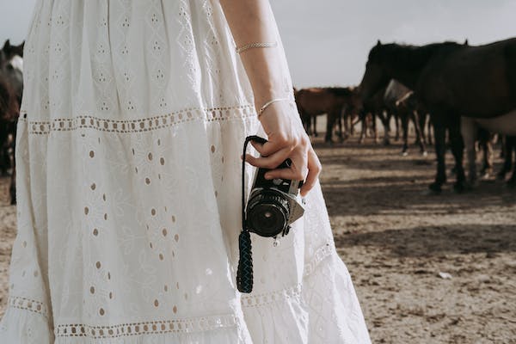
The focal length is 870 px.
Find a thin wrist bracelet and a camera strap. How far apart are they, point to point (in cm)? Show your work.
Thin wrist bracelet: pixel (256, 46), depth ≈ 132.1 cm
Camera strap: pixel (245, 235), depth ≈ 131.5 cm
Gap across the image ≈ 28.6 cm
Depth gap = 132.1 - 131.5 = 0.6 cm
Total distance = √(gap across the image² + depth gap²) = √(28.6² + 0.6²) = 28.6 cm
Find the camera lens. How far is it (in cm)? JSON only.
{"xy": [267, 212], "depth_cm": 127.6}
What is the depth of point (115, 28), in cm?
135.8
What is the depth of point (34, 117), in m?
1.41
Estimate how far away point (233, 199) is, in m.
1.37
